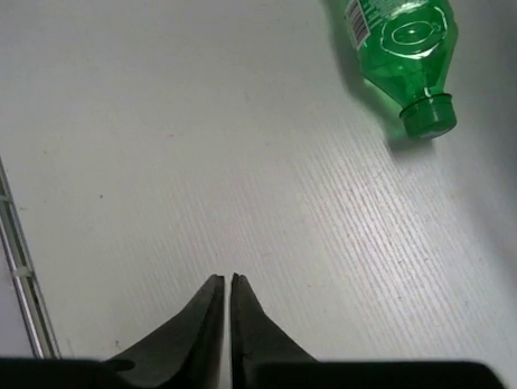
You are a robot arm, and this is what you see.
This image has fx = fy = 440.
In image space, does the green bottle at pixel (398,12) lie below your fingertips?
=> No.
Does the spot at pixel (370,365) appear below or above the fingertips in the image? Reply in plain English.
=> The spot at pixel (370,365) appears below the fingertips in the image.
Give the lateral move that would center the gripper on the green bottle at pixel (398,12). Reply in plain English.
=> The sideways correction needed to align the end effector with the green bottle at pixel (398,12) is 0.095 meters right.
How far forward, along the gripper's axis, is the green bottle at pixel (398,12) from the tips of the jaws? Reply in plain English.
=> Measured along the approach axis, the fingertips are short of the green bottle at pixel (398,12) by 0.183 meters.
